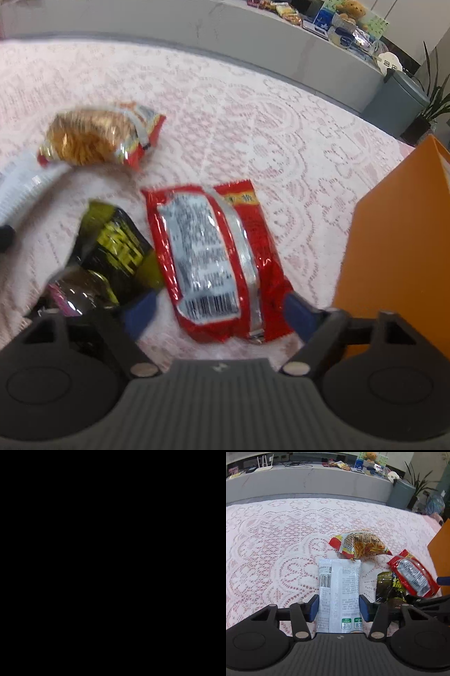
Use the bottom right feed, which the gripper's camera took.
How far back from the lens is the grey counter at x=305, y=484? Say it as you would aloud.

one hundred twelve centimetres

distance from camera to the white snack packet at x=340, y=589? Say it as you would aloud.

sixteen centimetres

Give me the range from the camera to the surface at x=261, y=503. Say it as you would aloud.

thirty-one centimetres

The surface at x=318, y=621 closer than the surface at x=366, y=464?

yes

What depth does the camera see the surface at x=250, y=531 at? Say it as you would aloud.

twenty-four centimetres

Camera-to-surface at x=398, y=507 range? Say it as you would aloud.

one hundred thirty centimetres

